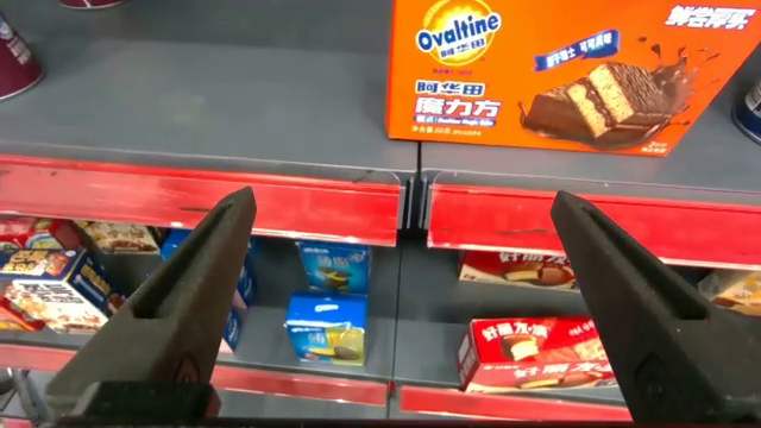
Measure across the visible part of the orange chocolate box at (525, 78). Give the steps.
Actual size ≈ 17.6 cm
Edge pixels: (388, 78), (730, 78)
Size in pixels = 730 − 388 = 342 px
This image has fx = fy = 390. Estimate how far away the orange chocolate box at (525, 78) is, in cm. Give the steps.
Depth = focal length × actual size ÷ size in pixels = 390 × 17.6 ÷ 342 = 20.1 cm
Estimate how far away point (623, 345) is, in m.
0.088
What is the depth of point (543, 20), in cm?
18.4
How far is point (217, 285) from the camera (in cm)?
9.2
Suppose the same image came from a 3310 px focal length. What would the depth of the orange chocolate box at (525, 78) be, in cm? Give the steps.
Depth = focal length × actual size ÷ size in pixels = 3310 × 17.6 ÷ 342 = 170.3 cm
